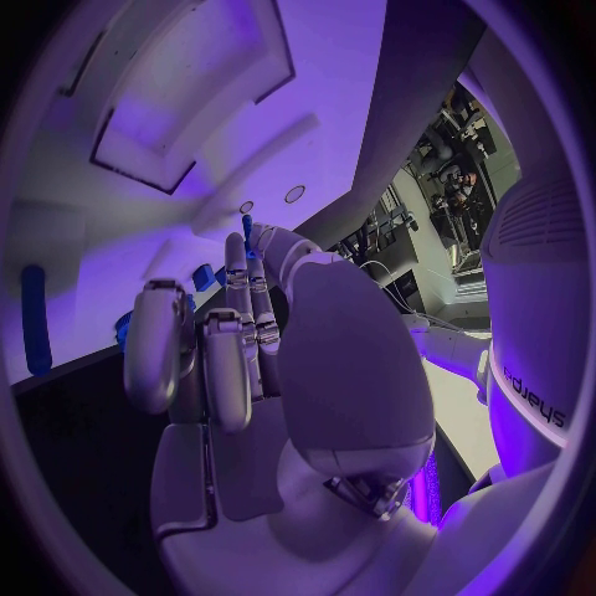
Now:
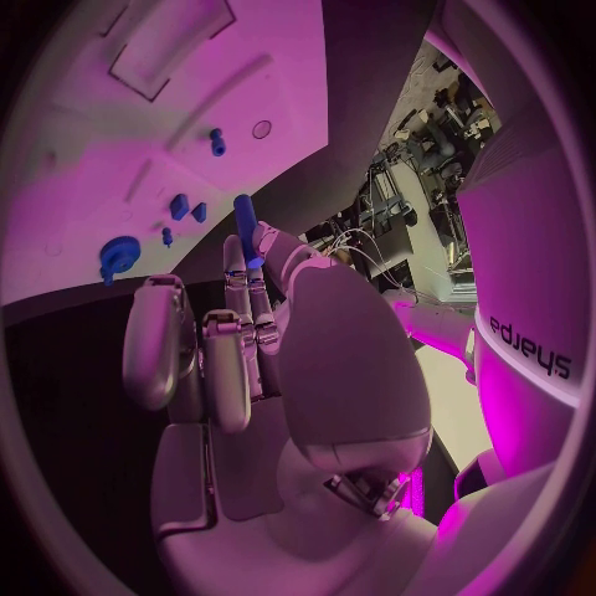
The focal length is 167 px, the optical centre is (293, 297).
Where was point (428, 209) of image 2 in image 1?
[429, 213]
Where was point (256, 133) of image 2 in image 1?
[288, 198]
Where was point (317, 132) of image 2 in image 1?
[343, 181]
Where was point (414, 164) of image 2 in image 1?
[412, 170]
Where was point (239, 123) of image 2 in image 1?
[272, 192]
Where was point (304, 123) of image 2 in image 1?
[334, 177]
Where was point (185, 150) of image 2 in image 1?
[211, 227]
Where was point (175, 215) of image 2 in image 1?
[200, 288]
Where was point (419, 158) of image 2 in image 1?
[417, 163]
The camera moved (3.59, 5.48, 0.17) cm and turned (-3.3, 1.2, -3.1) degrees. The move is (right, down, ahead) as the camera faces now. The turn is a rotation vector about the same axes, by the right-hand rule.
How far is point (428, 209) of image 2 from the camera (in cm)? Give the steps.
Same point in image 1: (429, 213)
Lens distortion: too large to triangulate
Estimated depth ≈ 228.6 cm
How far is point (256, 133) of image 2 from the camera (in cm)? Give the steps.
Same point in image 1: (288, 198)
Lens distortion: too large to triangulate
Estimated depth ≈ 14.5 cm
